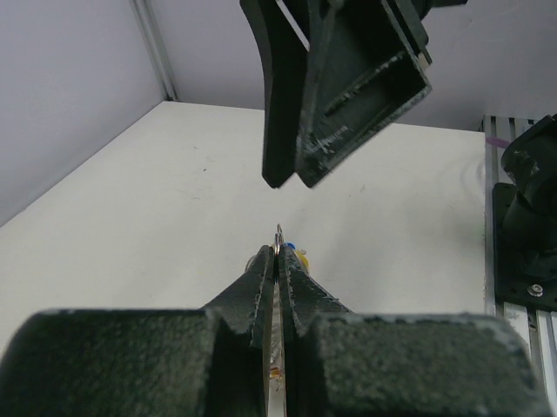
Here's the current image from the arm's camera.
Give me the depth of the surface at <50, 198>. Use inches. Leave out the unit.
23.3
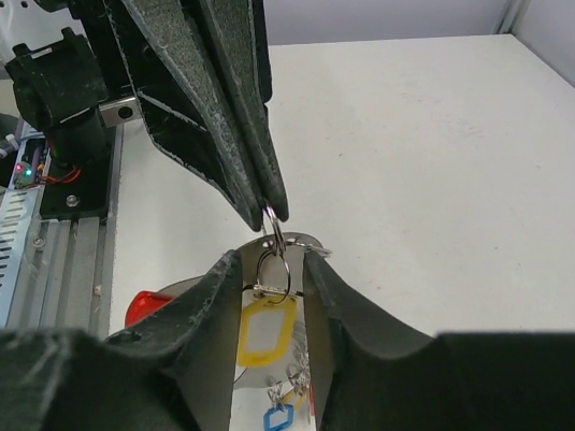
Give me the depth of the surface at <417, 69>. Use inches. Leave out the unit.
27.1
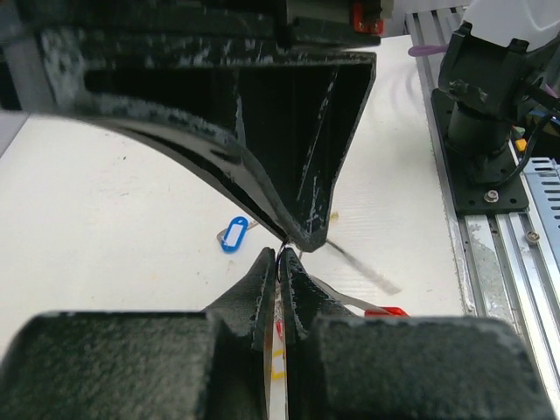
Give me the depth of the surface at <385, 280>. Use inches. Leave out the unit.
13.5
